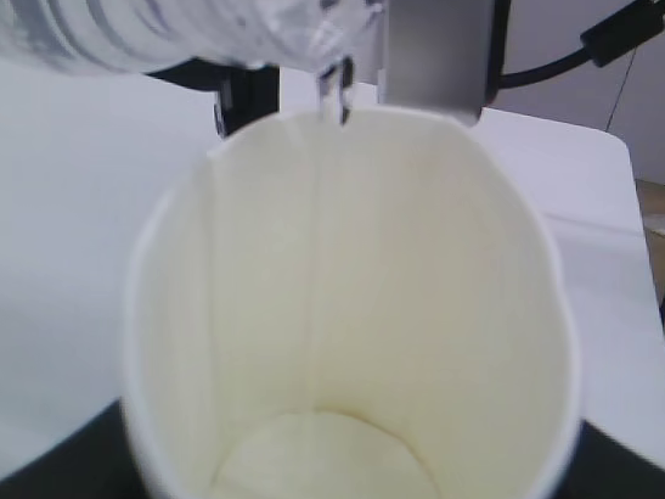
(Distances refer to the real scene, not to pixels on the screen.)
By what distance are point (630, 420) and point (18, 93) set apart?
1.662 ft

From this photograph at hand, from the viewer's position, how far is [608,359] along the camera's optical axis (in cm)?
31.1

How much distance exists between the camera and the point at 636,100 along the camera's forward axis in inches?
73.65

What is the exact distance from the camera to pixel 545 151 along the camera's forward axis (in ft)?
1.66

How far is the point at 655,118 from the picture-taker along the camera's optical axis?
187.2 centimetres

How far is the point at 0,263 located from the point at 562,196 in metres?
0.37

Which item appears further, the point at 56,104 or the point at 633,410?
the point at 56,104

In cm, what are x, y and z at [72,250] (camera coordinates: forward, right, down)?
(33.8, -14.7, 0.0)

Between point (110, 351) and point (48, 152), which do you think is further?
point (48, 152)

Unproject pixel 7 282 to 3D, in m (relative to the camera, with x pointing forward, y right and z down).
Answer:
(0.309, -0.167, 0.017)

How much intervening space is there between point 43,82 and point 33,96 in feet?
0.12

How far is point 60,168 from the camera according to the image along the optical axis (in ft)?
1.35

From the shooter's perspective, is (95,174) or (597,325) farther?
(95,174)

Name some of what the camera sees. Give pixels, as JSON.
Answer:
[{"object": "paper cup", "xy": [348, 349]}]

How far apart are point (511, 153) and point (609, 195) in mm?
83

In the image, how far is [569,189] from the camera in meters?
0.46

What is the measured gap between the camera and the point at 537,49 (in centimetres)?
177.1

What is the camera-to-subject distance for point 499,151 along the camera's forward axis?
498 mm
